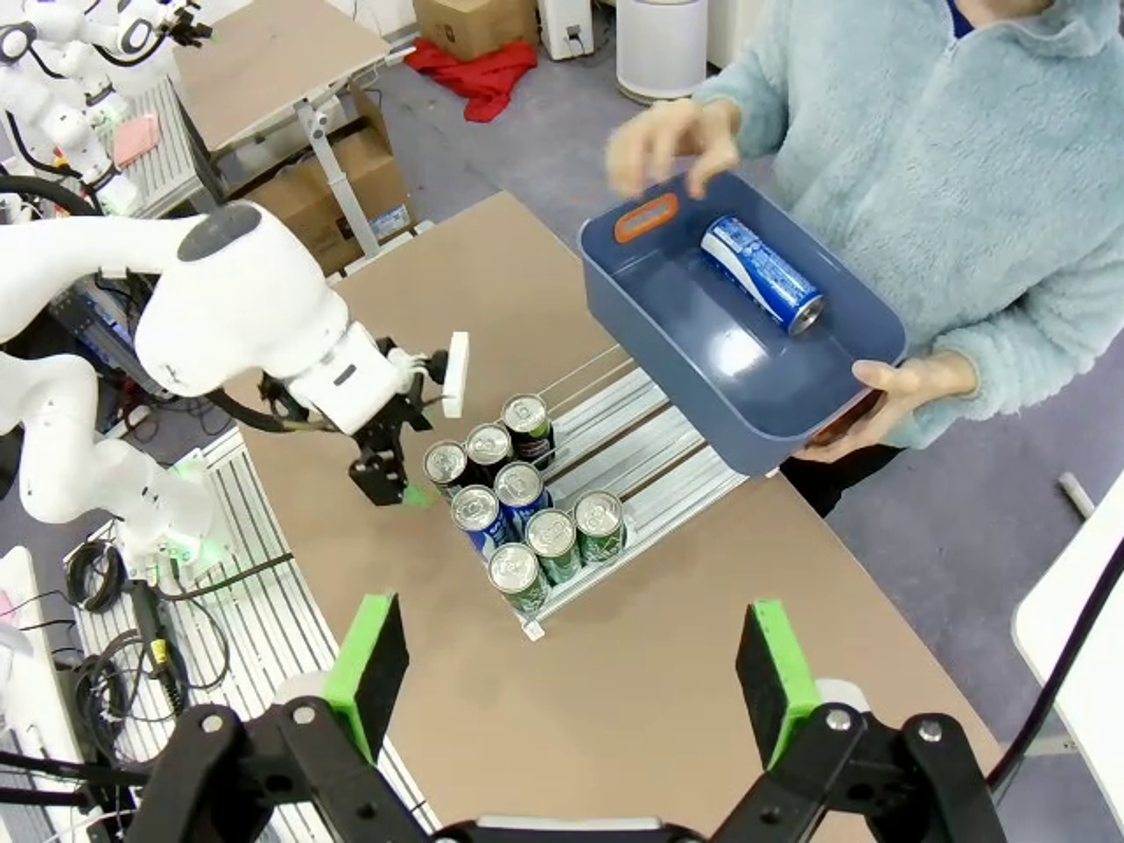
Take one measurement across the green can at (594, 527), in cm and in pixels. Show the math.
Actual size ≈ 4.7 cm
Endpoints: (578, 530), (623, 523)
Size in pixels = √((623 - 578)² + (530 - 523)²) = 46 px
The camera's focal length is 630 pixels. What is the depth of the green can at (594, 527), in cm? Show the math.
Distance from the camera = focal length · actual size / size in pixels = 630 · 4.7 / 46 = 64.4 cm
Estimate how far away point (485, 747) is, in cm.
67.6
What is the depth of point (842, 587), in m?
0.715
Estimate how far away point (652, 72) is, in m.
2.300
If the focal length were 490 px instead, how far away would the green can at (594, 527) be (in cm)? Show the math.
Distance from the camera = focal length · actual size / size in pixels = 490 · 4.7 / 46 = 50.1 cm
